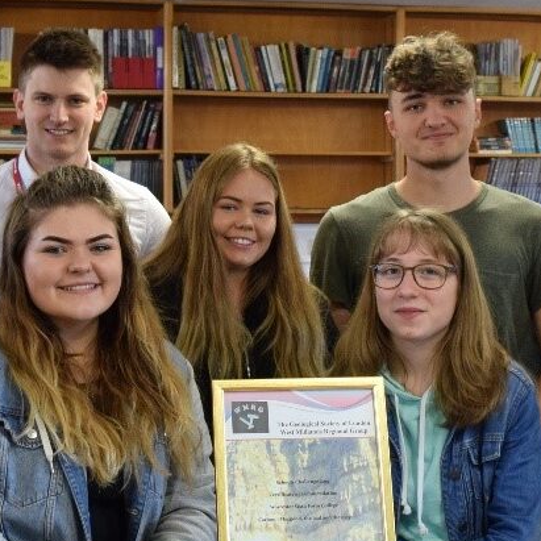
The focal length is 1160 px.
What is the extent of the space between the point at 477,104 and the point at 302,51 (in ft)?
15.0

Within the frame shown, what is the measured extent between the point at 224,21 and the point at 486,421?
5.59m

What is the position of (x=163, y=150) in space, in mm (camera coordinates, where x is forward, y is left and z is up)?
(7091, 653, 734)

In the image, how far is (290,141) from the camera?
7472mm

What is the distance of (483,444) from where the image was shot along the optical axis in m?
2.07

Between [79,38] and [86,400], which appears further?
[79,38]

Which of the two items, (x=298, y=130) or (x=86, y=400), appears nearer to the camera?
(x=86, y=400)

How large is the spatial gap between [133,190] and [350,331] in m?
1.13

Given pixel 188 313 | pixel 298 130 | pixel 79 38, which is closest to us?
pixel 188 313

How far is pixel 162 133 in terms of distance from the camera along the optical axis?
713cm

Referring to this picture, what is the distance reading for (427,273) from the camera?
7.12ft

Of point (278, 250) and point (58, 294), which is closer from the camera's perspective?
point (58, 294)

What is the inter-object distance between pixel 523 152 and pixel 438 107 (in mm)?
4912

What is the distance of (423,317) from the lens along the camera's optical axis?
214cm

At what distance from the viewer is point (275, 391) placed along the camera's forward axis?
1.54 m

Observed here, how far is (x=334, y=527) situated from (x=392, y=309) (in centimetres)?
73

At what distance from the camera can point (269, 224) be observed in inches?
99.5

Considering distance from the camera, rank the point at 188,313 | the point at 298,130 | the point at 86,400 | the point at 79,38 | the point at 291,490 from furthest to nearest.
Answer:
the point at 298,130 > the point at 79,38 > the point at 188,313 > the point at 86,400 > the point at 291,490

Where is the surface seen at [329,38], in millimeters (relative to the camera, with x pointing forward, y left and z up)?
(7491, -385, 1503)

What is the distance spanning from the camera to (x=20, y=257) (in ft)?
6.76

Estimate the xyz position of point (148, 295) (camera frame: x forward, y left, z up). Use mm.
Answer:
(2138, 226, -46)

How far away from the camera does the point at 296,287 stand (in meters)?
2.53

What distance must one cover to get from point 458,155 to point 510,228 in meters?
0.21
